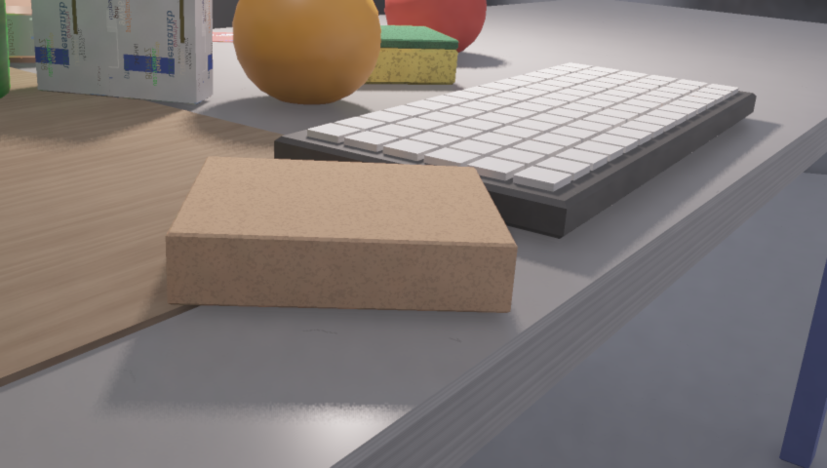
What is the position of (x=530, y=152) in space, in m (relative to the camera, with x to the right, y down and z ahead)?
(0.047, -0.033, 0.354)

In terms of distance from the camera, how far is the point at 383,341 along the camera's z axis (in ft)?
0.759

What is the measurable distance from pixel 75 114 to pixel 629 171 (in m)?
0.269

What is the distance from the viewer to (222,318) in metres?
0.238

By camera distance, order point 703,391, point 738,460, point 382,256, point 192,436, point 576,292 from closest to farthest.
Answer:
point 192,436 → point 382,256 → point 576,292 → point 738,460 → point 703,391

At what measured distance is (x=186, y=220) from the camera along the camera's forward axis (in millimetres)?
241

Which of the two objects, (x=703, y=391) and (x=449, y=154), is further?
(x=703, y=391)

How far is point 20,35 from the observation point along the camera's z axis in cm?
54.8

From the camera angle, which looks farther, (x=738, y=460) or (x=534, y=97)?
(x=738, y=460)

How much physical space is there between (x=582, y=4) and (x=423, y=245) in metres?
1.133

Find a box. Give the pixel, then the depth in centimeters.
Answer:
[339, 238], 23.6 centimeters

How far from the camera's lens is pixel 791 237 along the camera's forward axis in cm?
247.2

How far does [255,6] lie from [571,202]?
0.235 meters

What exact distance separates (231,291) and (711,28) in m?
0.968

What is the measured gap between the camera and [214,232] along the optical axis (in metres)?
0.234

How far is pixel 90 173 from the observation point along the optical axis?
0.347 meters

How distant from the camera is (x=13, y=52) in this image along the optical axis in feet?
1.804

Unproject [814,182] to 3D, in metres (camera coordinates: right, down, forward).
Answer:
(1.384, -0.177, 3.053)
